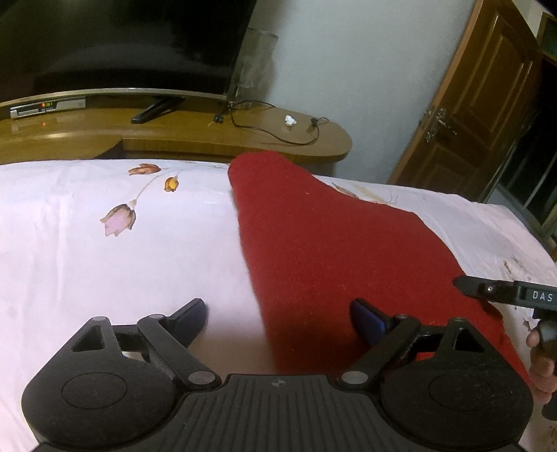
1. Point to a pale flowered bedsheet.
column 104, row 278
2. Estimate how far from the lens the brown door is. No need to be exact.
The brown door sits about 934 mm away.
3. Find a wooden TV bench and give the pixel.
column 244, row 136
